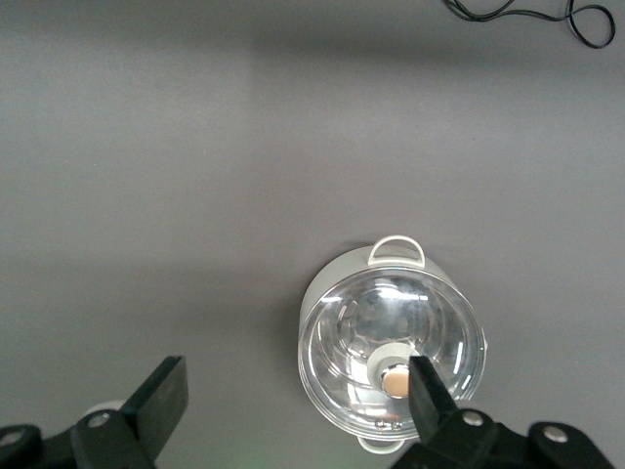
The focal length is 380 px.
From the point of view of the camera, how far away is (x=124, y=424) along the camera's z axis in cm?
10.6

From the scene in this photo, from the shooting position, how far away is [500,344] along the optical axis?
2.033 feet

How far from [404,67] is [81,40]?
18.56 inches

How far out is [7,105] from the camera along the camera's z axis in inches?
22.06

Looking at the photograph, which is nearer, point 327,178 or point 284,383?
point 327,178

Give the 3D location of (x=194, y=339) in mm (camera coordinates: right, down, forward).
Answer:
(-199, 171, 623)

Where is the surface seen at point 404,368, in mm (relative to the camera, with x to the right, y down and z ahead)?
(102, 151, 429)

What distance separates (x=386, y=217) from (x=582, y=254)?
31.8cm

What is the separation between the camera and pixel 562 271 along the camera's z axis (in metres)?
0.596

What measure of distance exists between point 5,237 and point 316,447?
0.621 meters

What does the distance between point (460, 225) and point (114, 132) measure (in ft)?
1.792

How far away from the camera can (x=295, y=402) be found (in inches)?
25.29

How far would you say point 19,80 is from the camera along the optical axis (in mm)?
554

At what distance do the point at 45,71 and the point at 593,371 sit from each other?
984mm

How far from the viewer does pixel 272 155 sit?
1.869ft

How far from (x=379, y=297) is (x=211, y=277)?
0.876 ft

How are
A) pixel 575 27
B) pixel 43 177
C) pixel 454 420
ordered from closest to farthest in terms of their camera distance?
pixel 454 420
pixel 575 27
pixel 43 177

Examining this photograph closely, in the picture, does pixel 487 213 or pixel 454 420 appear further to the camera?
pixel 487 213

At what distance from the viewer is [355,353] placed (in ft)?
1.931

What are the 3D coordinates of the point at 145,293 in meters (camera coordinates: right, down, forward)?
(-0.276, 0.094, 0.610)

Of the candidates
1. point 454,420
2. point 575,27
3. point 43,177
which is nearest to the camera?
point 454,420

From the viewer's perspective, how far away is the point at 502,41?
539mm

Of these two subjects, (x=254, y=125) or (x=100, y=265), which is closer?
(x=254, y=125)
